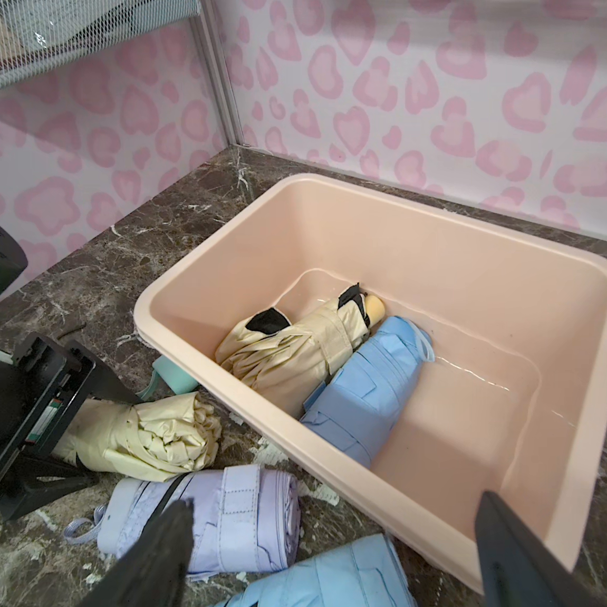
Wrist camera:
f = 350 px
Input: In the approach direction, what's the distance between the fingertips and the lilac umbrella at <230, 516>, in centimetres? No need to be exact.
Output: Approximately 11 centimetres.
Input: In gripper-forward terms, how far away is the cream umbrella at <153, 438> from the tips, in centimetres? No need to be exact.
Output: 15 centimetres along the approach axis.
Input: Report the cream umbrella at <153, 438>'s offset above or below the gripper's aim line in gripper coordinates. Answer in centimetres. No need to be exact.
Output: The gripper's vertical error to the cream umbrella at <153, 438>, expressed in its own frame, is 12 centimetres down.
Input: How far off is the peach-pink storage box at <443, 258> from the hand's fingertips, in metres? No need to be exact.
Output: I'd put it at 0.26 metres.
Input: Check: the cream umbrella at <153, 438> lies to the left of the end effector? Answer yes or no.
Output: yes
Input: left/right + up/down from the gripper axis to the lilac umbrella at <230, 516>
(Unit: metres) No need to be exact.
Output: The gripper should go 0.07 metres left and 0.15 metres down.
